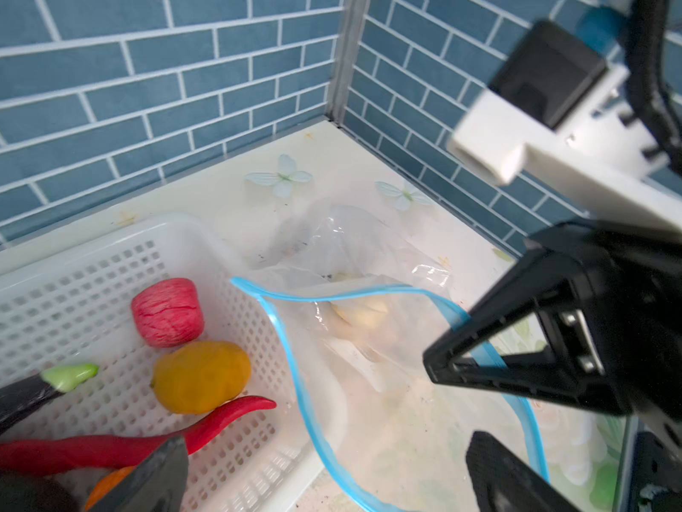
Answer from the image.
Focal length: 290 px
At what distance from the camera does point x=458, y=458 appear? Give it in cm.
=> approx. 32.0 cm
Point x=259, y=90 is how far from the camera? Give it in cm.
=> approx. 54.0 cm
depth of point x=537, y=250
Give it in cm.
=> approx. 14.6 cm
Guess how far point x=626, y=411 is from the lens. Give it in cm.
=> approx. 11.3 cm
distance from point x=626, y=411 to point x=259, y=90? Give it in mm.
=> approx. 603 mm
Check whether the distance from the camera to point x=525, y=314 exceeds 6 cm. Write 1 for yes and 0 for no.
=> 1
